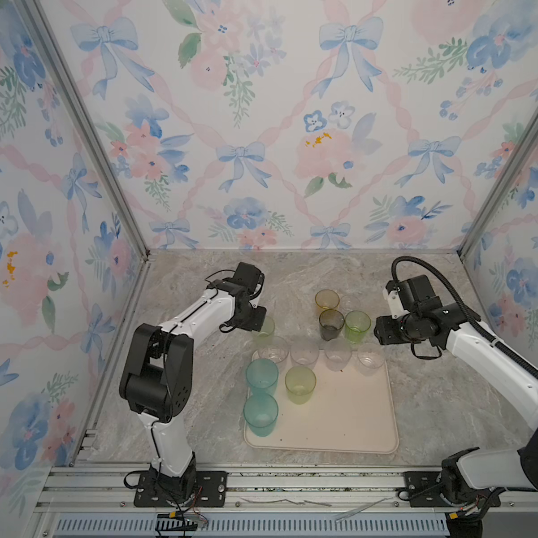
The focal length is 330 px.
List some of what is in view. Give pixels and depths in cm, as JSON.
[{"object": "yellow amber glass", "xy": [327, 299], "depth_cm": 102.5}, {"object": "tall frosted clear cup", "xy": [305, 350], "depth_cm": 93.6}, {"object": "dark smoky glass", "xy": [331, 321], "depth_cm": 100.8}, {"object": "short frosted clear cup", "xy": [338, 353], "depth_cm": 97.1}, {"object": "bright green glass", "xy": [355, 323], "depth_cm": 104.4}, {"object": "small clear glass", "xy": [370, 357], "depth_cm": 94.7}]
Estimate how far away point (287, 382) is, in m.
0.828
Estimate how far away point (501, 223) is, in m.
1.082
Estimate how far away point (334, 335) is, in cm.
99.8
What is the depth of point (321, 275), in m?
1.178
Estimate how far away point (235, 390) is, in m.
0.909
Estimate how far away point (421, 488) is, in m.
0.752
